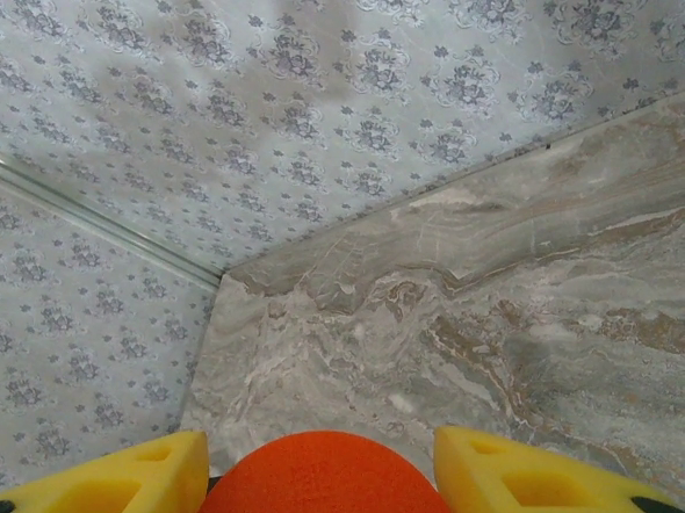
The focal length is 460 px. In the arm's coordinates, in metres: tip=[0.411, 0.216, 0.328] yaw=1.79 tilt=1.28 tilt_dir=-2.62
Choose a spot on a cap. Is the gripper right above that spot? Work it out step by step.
Cap: pixel (325, 493)
Where the gripper would land: (320, 450)
Error right in the picture: about 0.008 m
Error up in the picture: about -0.011 m
Picture right, in the arm's axes = (cos(yaw), sin(yaw)) = (cos(1.79), sin(1.79)) = (-0.217, 0.976)
Picture up, in the arm's axes = (-sin(yaw), cos(yaw)) = (-0.976, -0.217)
Move = error right * picture right + error up * picture up = 0.008 * (-0.217, 0.976) + (-0.011) * (-0.976, -0.217) = (0.009, 0.010) m
New position = tip + move = (0.411, 0.216) + (0.009, 0.010) = (0.420, 0.226) m
Length of the move = sqrt(0.009^2 + 0.010^2) = 0.013 m
Lined up (within 0.02 m)? 0.013 < 0.02, so yes
